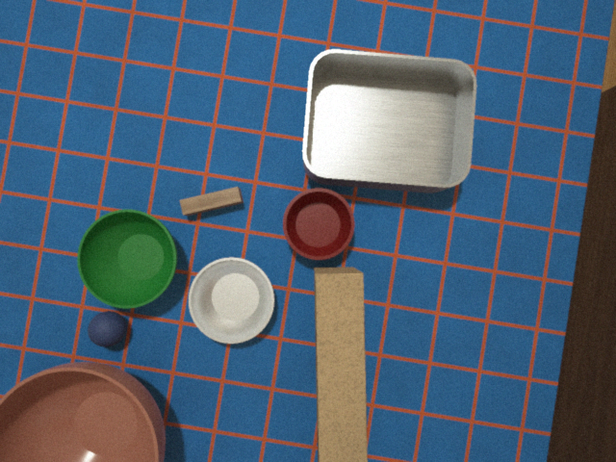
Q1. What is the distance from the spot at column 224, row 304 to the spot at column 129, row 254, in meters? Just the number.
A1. 0.13

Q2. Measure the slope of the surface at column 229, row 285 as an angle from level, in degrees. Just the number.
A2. 0

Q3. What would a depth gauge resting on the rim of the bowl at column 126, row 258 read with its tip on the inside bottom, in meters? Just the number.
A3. 0.04

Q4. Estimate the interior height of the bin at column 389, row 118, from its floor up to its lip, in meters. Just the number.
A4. 0.05

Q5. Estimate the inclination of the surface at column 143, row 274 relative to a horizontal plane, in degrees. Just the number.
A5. 2

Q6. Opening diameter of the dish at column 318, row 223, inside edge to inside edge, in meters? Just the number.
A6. 0.07

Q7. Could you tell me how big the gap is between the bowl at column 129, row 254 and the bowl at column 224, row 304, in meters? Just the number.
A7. 0.02

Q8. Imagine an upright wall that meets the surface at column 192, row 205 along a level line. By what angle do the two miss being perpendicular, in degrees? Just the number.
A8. 0

